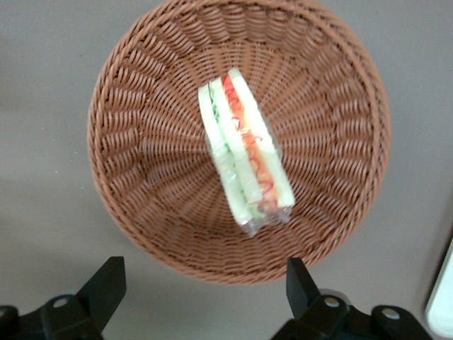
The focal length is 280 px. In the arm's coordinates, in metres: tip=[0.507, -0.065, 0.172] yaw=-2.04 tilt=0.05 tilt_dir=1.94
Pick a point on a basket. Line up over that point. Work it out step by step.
Basket: at (312, 76)
Spot straight below the gripper: (221, 191)
Error right in the image ~ 0.098 m
Error up in the image ~ 0.125 m
Image right, in the arm's axes = (cos(yaw), sin(yaw)) = (cos(-2.04), sin(-2.04)) = (-0.452, -0.892)
Image up, in the arm's axes = (-sin(yaw), cos(yaw)) = (0.892, -0.452)
Move = error right * image right + error up * image up = 0.098 * (-0.452, -0.892) + 0.125 * (0.892, -0.452) = (0.067, -0.144) m
Goal = tip + move = (0.507, -0.065) + (0.067, -0.144) = (0.574, -0.209) m
Distance to move = sqrt(0.067**2 + (-0.144)**2) = 0.159 m
Lined up before moving (within 0.02 m)? 0.159 >= 0.02, so no
